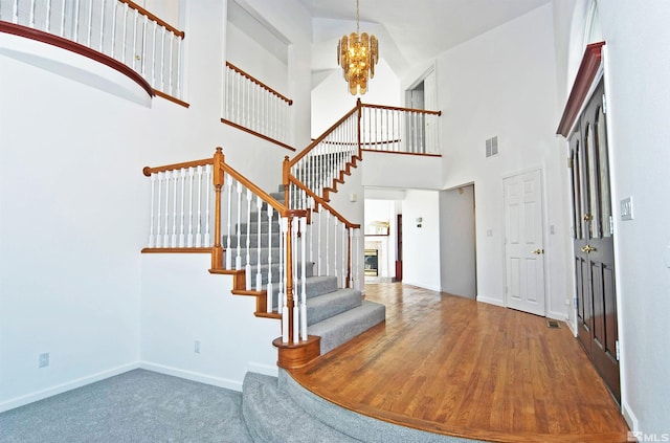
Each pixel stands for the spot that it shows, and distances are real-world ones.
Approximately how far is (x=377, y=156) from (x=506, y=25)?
9.66 ft

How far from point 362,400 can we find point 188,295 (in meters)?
1.95

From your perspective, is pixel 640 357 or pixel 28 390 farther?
pixel 28 390

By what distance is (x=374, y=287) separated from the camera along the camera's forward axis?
8.03m

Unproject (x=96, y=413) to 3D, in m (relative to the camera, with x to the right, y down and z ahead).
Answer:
(-1.72, 1.38, 2.61)

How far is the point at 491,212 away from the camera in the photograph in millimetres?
6012

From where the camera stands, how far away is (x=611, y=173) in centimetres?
208

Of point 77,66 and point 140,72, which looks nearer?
point 77,66

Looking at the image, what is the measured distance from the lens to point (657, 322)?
5.07 feet

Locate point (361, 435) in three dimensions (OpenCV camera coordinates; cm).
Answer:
(15, 117, 198)

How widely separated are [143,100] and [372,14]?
4866mm

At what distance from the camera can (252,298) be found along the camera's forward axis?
2959 millimetres

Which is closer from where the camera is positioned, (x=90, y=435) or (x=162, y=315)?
(x=90, y=435)

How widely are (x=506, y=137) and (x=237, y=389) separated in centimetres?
519

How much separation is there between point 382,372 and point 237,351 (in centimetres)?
122

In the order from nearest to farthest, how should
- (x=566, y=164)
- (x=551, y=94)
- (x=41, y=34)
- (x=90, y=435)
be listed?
(x=90, y=435) → (x=41, y=34) → (x=566, y=164) → (x=551, y=94)

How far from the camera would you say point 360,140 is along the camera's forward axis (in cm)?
675

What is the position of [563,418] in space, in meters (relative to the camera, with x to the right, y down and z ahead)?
(1.24, 1.07, 1.95)

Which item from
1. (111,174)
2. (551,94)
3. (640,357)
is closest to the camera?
(640,357)

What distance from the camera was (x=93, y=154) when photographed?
3.34 metres

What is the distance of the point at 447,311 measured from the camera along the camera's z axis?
5137 mm

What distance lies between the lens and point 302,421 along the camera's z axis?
219cm

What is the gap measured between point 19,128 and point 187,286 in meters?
1.81
